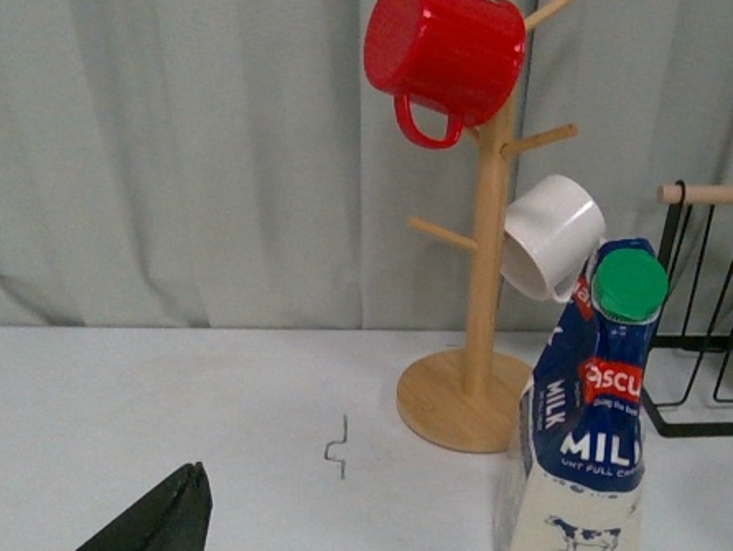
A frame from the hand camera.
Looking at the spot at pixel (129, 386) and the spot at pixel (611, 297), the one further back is the spot at pixel (129, 386).
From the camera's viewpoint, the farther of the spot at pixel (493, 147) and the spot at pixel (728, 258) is the spot at pixel (728, 258).
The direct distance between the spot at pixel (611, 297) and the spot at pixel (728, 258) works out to 340mm.
